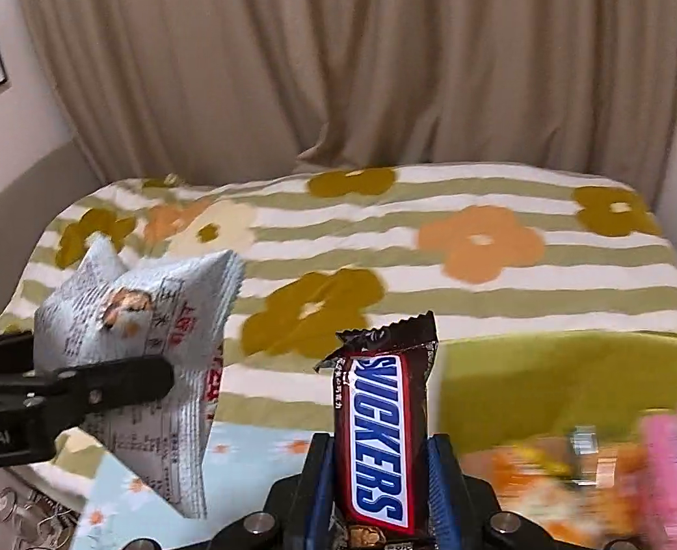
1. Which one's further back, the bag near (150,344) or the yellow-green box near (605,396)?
The yellow-green box
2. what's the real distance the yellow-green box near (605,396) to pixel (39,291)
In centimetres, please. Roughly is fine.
140 cm
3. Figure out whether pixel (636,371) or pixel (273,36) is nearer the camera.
Pixel (636,371)
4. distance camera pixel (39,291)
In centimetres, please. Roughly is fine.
101 cm
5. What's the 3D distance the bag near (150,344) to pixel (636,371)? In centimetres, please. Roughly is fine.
36 cm
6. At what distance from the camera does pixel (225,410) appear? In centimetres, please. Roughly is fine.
67 cm
